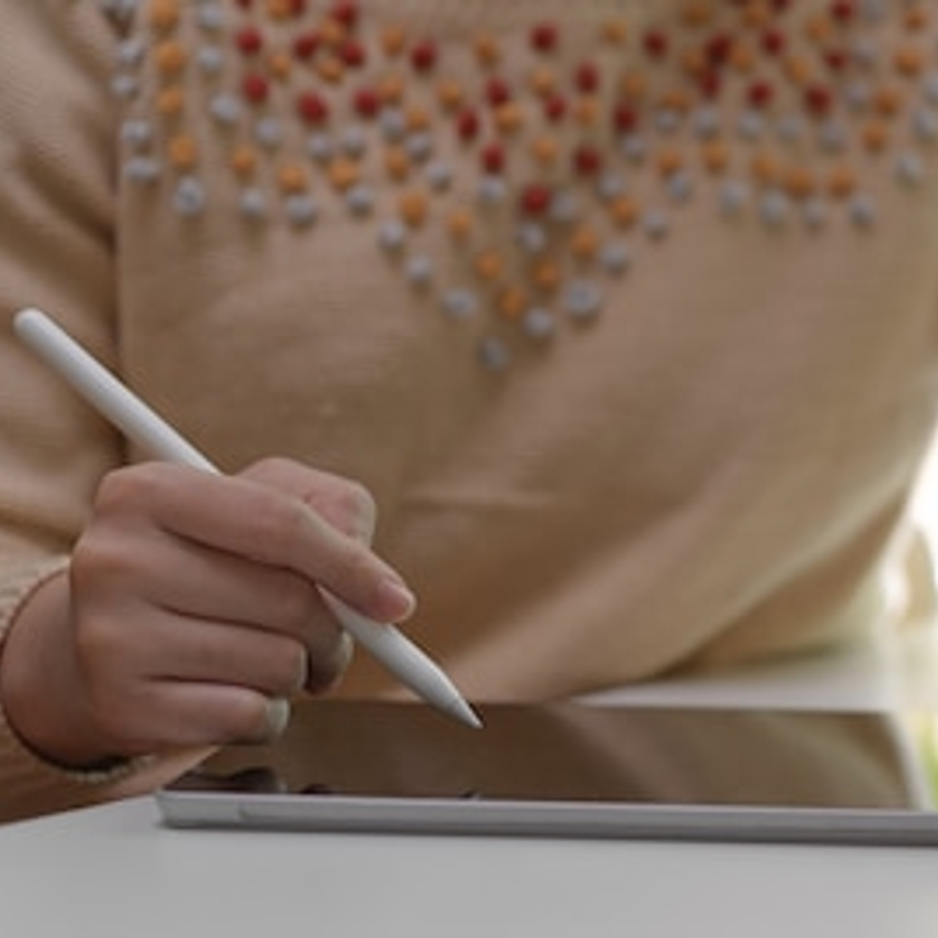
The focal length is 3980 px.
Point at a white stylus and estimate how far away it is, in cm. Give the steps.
Pixel: (197, 460)
Endpoints: (19, 313), (474, 726)
Size in pixels = √((474 − 19)² + (726 − 313)²) = 614 px
Real size ≈ 15.8 cm
Distance = focal length × real size ÷ size in pixels = 3980 × 15.8 ÷ 614 = 102.4 cm
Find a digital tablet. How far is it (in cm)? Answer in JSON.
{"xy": [694, 778], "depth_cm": 98.8}
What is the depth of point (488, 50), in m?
1.273
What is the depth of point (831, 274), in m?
1.327
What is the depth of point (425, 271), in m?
1.261
